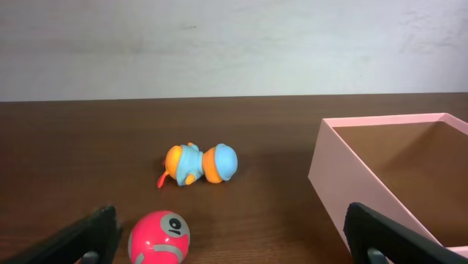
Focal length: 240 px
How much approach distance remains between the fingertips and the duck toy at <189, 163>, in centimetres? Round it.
Roughly 21 centimetres.

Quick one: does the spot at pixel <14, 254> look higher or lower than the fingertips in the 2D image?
Lower.

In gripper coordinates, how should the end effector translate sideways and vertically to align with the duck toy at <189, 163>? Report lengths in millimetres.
Left 64 millimetres, down 114 millimetres.

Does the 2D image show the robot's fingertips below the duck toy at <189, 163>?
Yes.

